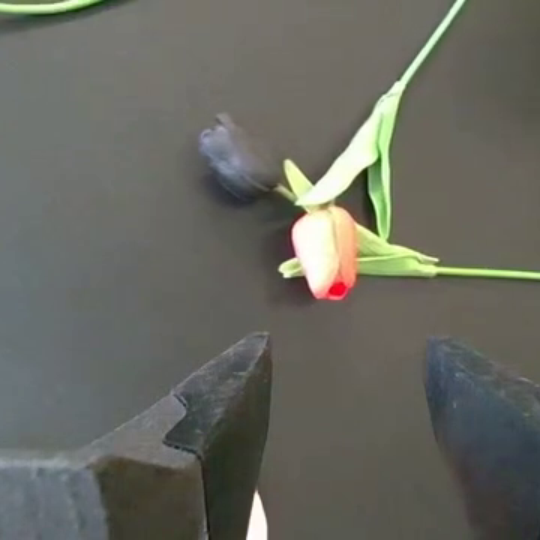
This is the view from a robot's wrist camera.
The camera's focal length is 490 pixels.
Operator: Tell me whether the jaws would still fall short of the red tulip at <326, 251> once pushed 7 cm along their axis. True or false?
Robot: true
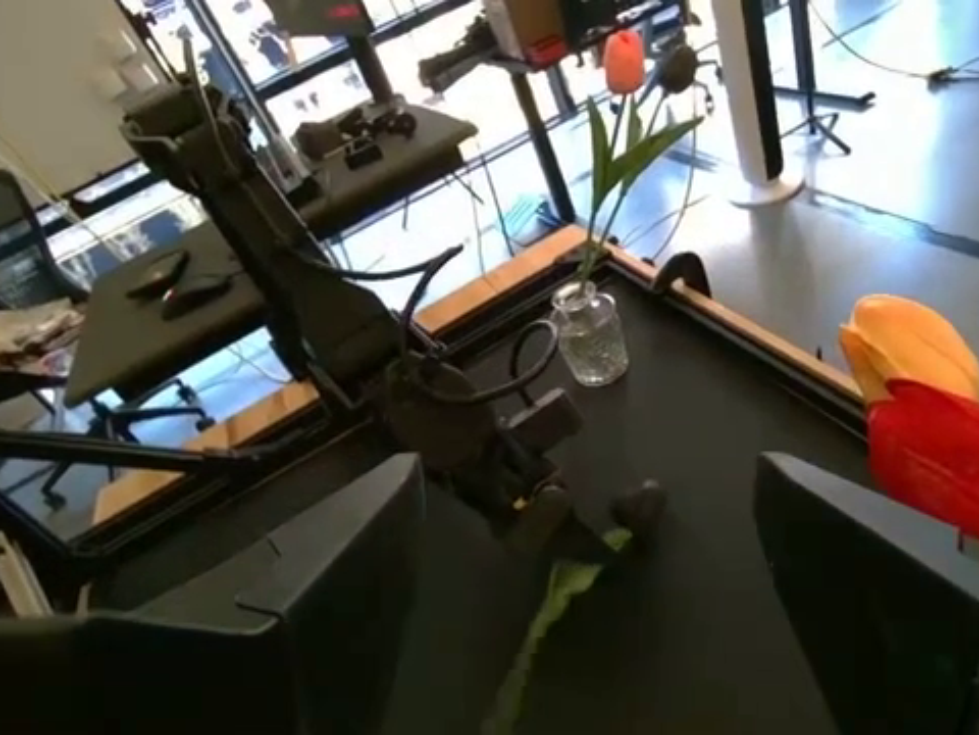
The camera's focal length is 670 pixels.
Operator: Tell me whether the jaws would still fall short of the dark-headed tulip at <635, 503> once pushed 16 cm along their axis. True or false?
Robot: true
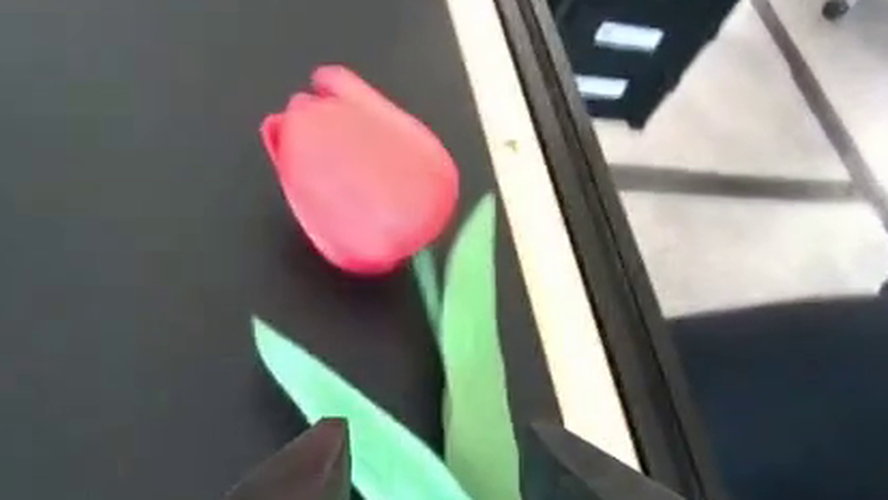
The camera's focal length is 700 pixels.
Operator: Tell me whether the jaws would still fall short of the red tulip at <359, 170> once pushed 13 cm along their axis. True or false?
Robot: false
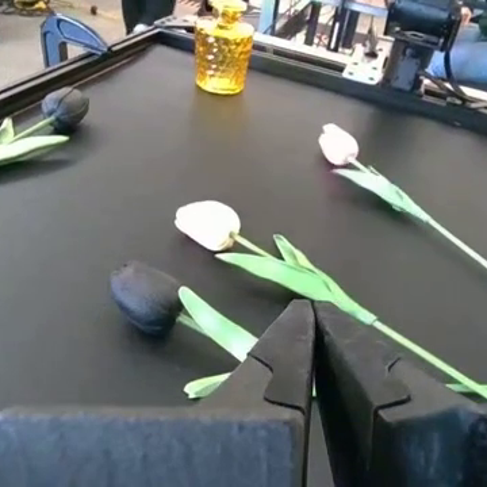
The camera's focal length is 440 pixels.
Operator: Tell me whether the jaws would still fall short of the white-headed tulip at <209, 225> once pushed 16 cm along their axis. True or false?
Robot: true
